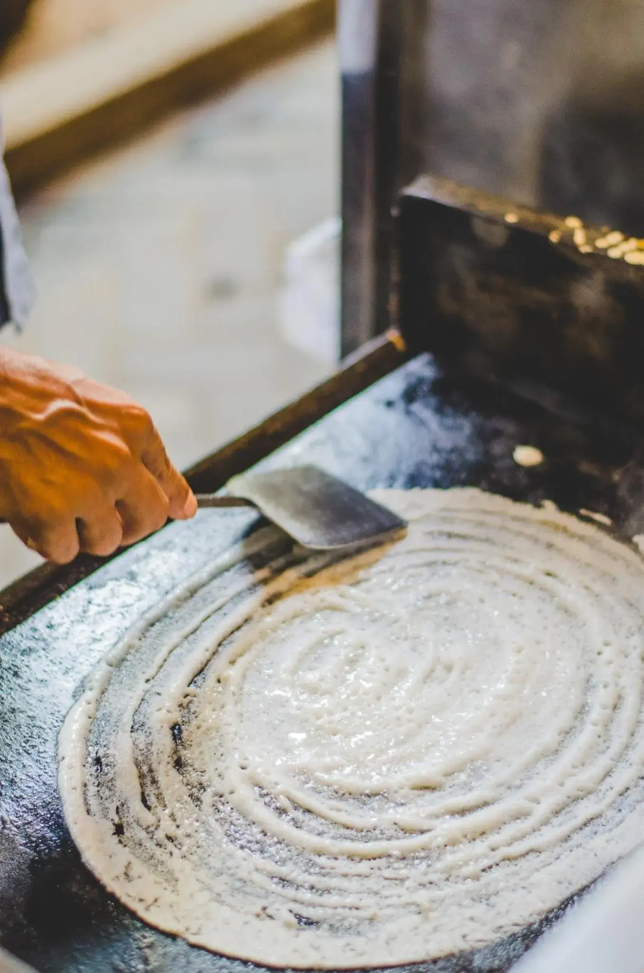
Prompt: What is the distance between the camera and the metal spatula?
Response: roughly 1.040 m

